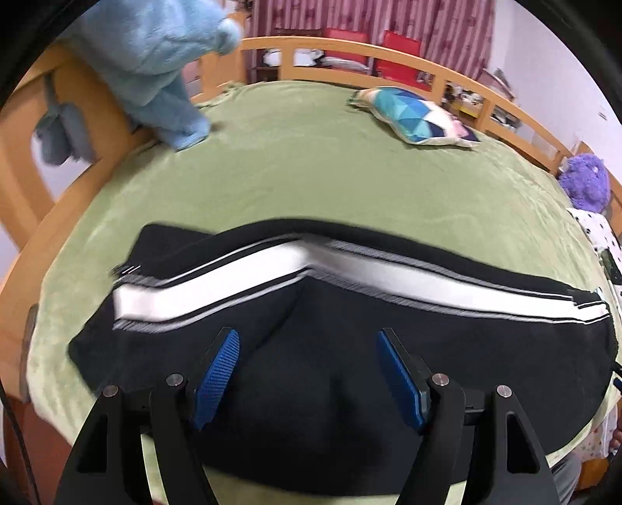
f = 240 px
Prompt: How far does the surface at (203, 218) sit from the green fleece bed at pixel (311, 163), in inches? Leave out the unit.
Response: 9

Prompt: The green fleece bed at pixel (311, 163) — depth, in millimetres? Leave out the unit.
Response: 400

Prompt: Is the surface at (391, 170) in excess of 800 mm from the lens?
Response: No

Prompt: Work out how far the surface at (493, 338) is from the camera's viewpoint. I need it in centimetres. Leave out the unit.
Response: 21

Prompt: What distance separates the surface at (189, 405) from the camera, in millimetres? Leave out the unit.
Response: 62

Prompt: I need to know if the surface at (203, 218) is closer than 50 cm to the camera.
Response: Yes

